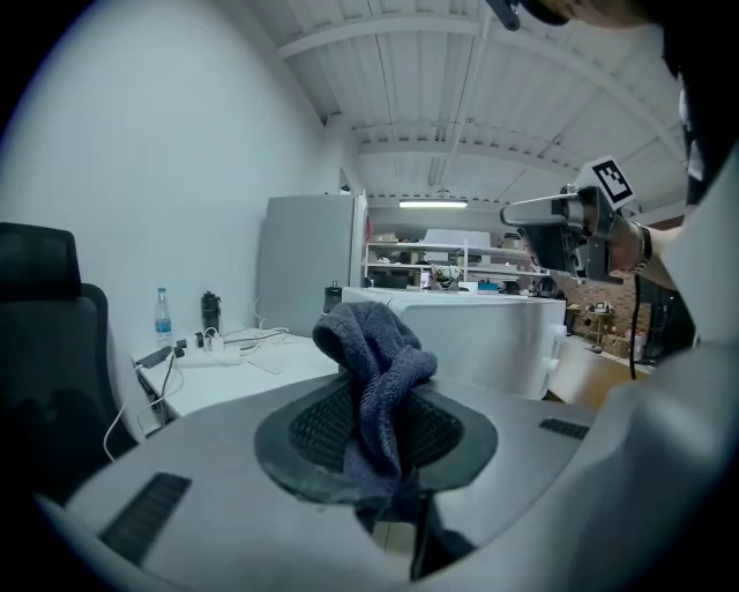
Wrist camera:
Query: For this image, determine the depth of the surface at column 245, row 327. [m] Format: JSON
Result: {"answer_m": 0.85}
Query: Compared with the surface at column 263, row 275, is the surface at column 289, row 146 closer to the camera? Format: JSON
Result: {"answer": false}
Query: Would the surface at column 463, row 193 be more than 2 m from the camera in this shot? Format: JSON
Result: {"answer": true}
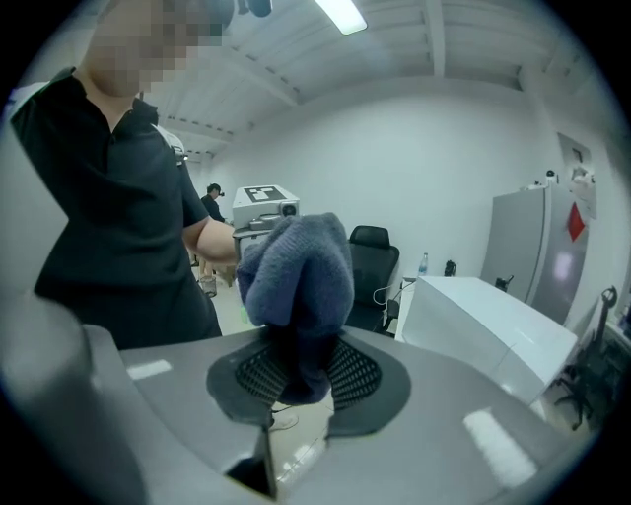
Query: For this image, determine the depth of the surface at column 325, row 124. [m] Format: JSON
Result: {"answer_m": 1.37}
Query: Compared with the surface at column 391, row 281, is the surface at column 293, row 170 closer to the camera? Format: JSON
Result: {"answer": false}
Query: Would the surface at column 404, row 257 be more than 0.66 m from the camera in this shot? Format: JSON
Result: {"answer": true}
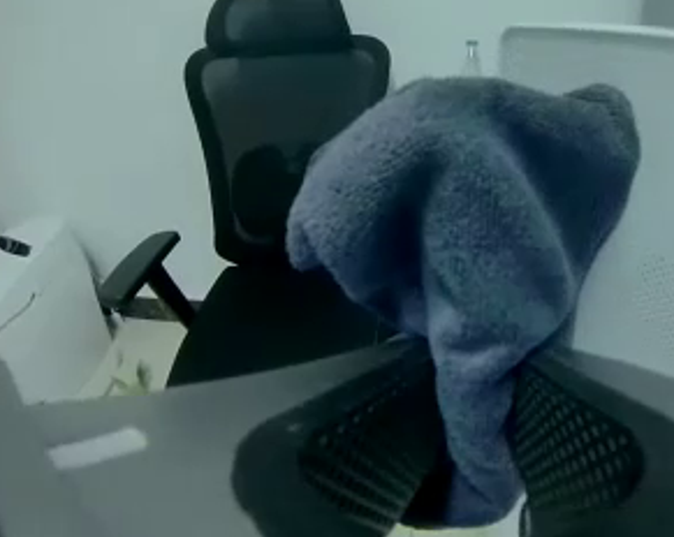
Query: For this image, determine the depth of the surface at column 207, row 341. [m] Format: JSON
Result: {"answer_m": 0.84}
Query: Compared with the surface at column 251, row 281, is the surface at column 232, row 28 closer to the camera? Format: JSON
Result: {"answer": true}
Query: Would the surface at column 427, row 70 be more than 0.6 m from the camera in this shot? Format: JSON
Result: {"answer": true}
